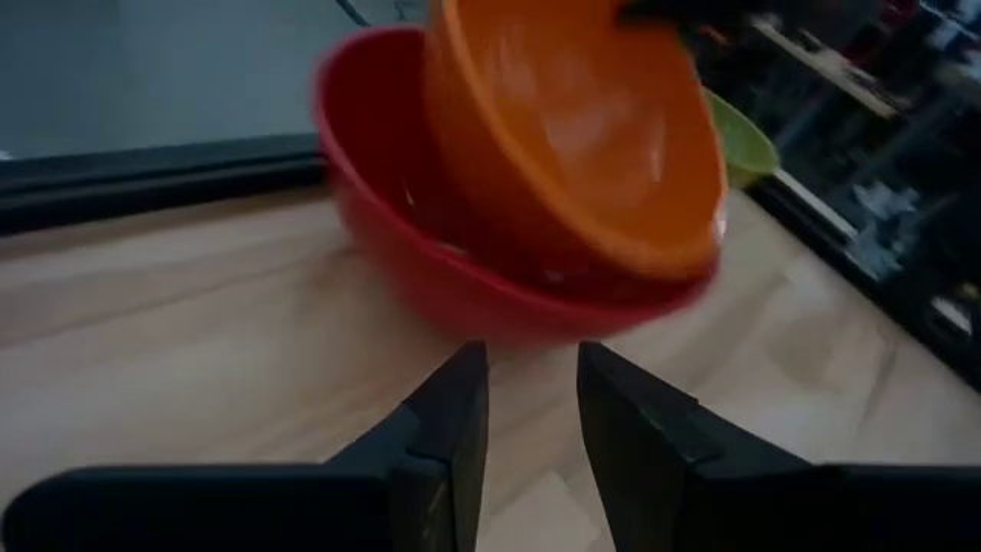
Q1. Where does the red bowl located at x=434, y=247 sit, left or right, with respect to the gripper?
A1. Left!

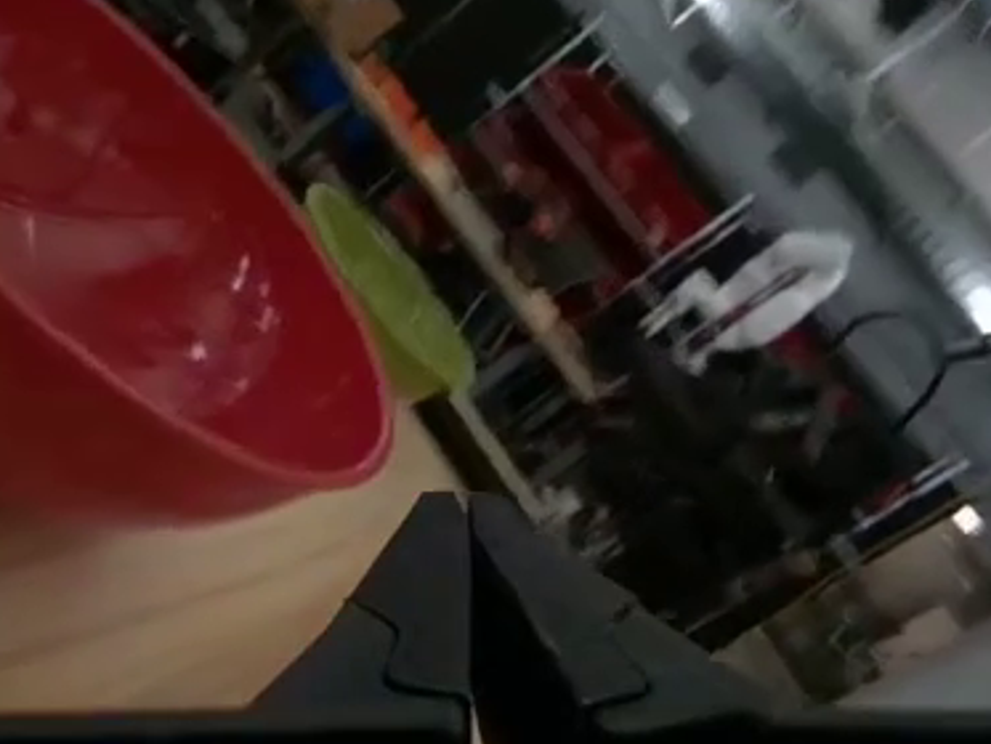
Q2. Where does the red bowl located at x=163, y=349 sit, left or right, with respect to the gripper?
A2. Left!

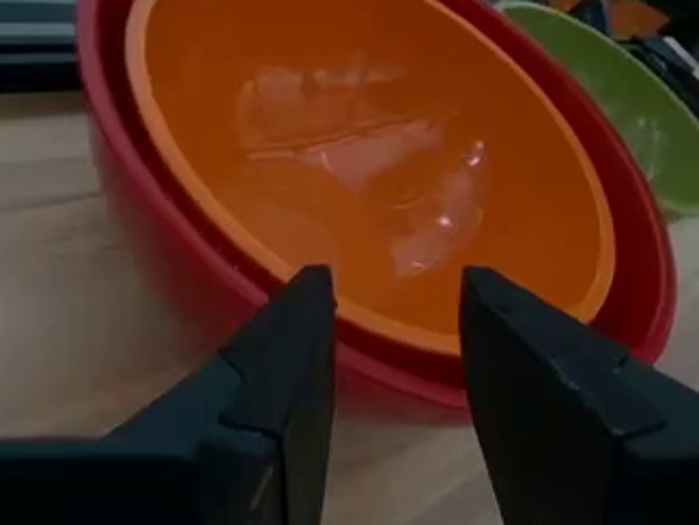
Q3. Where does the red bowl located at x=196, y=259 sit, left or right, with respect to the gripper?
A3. Left!

